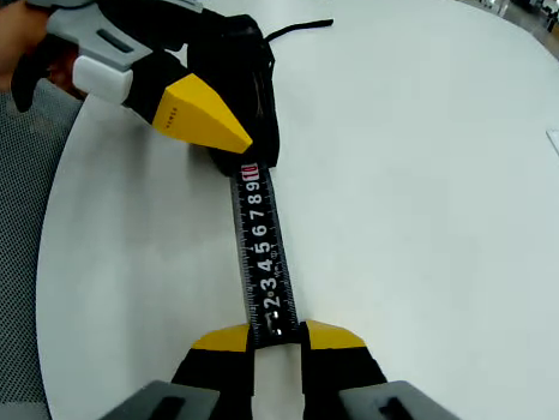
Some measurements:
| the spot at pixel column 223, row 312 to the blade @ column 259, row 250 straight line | 4 cm |
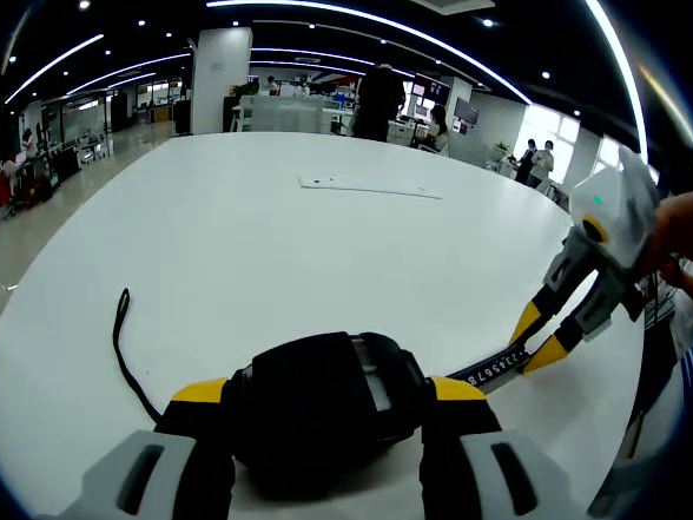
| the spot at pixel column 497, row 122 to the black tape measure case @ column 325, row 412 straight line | 731 cm |
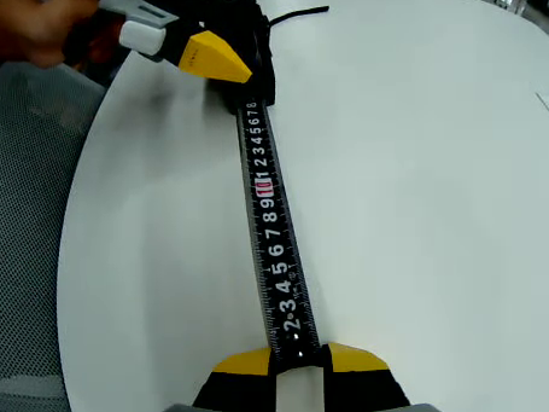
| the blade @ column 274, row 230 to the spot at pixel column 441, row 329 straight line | 11 cm |
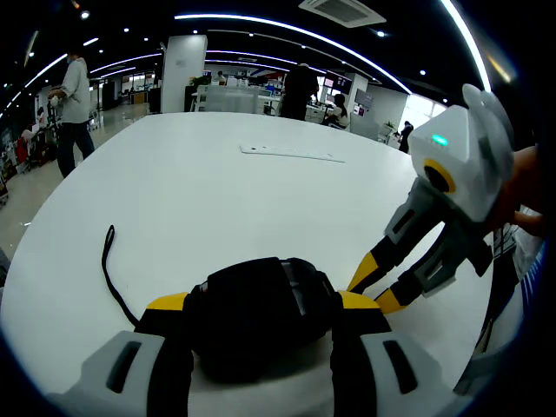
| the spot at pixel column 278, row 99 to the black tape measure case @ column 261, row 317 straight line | 351 cm |
